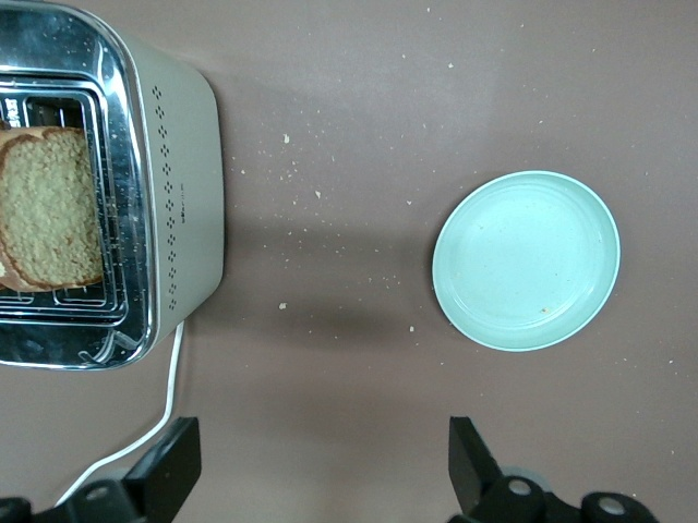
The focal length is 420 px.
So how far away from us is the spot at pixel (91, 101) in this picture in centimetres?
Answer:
26.3 cm
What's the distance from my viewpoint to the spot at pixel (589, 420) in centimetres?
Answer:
52.4 cm
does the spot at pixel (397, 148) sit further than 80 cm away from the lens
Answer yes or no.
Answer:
No
